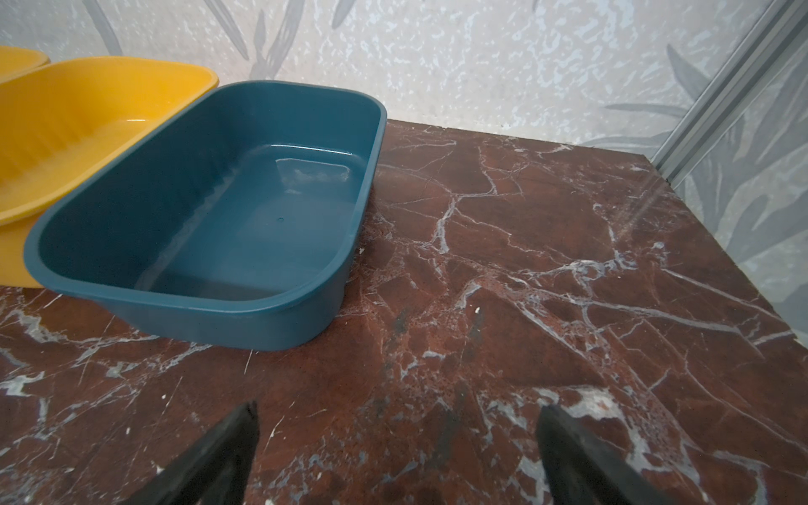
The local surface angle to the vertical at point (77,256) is 4°.
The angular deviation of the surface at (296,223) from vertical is 89°.
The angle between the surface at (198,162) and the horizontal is 85°.
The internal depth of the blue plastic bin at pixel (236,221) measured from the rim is 0.061 m.
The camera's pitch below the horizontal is 47°.
